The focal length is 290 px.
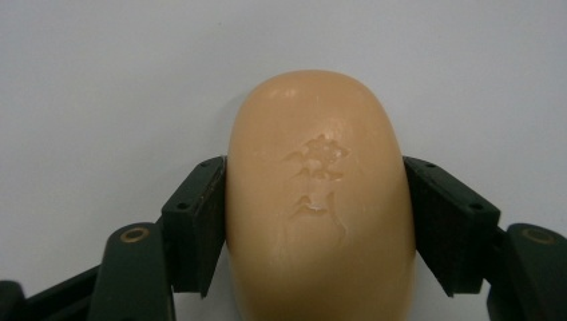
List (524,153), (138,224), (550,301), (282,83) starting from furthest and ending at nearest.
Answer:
(524,153), (282,83), (138,224), (550,301)

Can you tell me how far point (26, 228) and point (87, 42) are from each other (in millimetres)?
85

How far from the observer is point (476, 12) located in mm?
139

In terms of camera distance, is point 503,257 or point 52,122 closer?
point 503,257

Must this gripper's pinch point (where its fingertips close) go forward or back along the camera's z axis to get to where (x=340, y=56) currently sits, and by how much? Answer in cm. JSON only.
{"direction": "forward", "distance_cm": 1.8}

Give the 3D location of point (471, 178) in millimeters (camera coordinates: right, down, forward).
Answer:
(74, 7, 114)

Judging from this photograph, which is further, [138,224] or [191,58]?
[191,58]

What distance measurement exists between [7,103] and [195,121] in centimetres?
8.2

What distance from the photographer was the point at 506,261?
0.199 feet

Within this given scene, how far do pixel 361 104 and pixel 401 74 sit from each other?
55mm

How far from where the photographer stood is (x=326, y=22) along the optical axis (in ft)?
0.451

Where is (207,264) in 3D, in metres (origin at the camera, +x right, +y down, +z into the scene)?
(-0.019, 0.027, 0.074)

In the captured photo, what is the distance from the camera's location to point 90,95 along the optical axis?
12.5cm

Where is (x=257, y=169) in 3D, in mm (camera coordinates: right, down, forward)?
(-7, 2, 80)

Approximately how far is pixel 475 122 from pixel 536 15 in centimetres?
7.0

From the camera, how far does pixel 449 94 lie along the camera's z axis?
125mm

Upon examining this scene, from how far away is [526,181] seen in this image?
0.113 m

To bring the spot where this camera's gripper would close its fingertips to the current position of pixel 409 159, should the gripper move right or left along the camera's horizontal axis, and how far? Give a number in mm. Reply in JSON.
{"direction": "right", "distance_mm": 31}

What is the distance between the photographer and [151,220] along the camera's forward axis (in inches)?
4.27

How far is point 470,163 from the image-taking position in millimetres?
115

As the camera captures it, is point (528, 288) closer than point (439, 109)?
Yes

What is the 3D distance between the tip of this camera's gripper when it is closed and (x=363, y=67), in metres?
0.058

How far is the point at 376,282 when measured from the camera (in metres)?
0.073

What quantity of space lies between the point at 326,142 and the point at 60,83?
0.123m

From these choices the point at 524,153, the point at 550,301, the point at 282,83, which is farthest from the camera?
the point at 524,153

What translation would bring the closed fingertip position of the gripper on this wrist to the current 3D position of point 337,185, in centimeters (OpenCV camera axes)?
(0.5, -0.1, -3.7)

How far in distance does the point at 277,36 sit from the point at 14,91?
11.8cm
